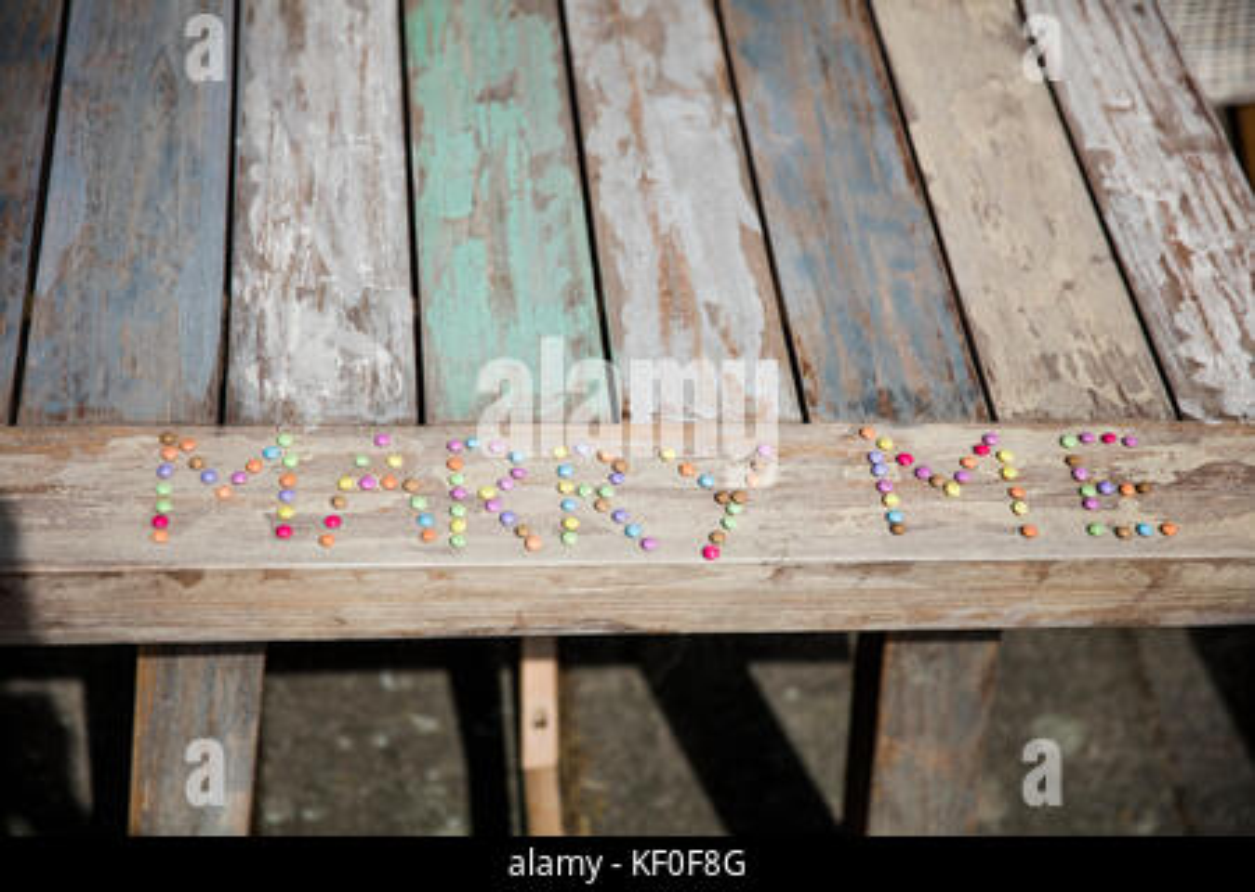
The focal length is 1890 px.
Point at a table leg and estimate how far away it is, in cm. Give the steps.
Location: (918, 731)
Edges: (899, 832), (938, 634)
Span in pixels = √((938 - 899)² + (832 - 634)²) = 202 px
Real span ≈ 17.0 cm
Depth = focal length · real span / span in pixels = 1890 · 17.0 / 202 = 159.1 cm
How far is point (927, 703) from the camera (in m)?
1.571
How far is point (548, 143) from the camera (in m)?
1.450
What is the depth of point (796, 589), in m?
1.264
